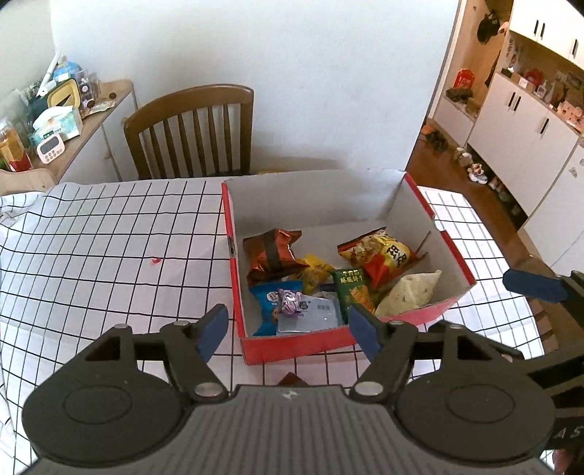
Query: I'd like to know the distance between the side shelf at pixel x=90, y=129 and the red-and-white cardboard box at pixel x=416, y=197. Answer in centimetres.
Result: 84.6 cm
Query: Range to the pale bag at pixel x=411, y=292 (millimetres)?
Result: 294 mm
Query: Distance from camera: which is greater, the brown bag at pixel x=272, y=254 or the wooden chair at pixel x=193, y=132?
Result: The wooden chair
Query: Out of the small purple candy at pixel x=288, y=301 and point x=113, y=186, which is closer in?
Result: The small purple candy at pixel x=288, y=301
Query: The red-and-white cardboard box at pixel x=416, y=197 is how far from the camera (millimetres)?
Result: 368 mm
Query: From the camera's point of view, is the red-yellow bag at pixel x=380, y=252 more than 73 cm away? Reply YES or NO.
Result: NO
